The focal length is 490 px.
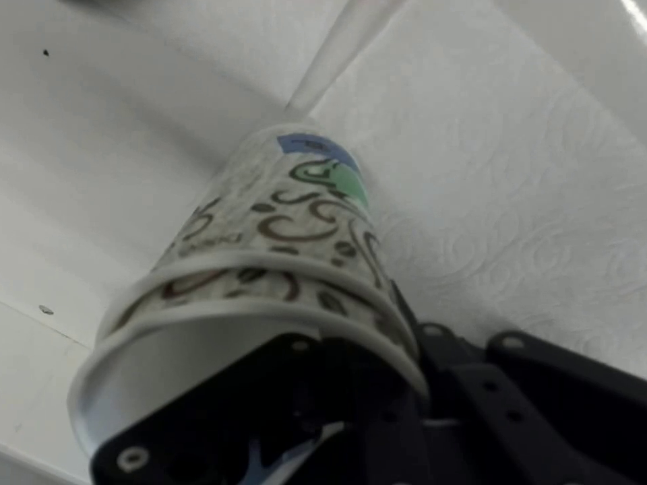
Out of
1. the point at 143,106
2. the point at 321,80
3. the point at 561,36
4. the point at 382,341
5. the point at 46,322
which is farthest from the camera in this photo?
the point at 46,322

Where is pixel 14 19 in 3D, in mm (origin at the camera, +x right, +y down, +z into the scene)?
(-139, -101, 214)

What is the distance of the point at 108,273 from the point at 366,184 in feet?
0.74

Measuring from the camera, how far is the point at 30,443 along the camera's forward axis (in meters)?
0.39

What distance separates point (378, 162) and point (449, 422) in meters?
0.15

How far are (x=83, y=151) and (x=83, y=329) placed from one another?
0.24 meters

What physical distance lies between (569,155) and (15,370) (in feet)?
1.46

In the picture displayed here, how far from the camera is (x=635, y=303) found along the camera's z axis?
259mm

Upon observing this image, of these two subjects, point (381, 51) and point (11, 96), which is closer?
point (381, 51)

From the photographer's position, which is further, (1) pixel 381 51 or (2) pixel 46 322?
(2) pixel 46 322

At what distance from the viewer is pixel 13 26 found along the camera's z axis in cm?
21.6

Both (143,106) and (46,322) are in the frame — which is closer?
(143,106)

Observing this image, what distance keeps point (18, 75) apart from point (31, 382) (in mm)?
293

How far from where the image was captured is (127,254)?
334mm

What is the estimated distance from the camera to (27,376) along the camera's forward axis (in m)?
0.42

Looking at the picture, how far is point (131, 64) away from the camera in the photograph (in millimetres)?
218

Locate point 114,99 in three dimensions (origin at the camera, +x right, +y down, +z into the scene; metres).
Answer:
(-0.102, -0.070, 0.235)

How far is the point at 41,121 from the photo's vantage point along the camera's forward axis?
0.844 ft

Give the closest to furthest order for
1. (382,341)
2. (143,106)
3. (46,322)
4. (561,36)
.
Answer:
1. (382,341)
2. (561,36)
3. (143,106)
4. (46,322)

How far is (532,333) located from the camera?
29.5cm

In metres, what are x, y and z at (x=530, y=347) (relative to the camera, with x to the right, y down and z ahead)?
(0.049, 0.025, 0.122)

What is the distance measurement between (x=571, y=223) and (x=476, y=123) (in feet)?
0.23

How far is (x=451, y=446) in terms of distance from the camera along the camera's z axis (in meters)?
0.09
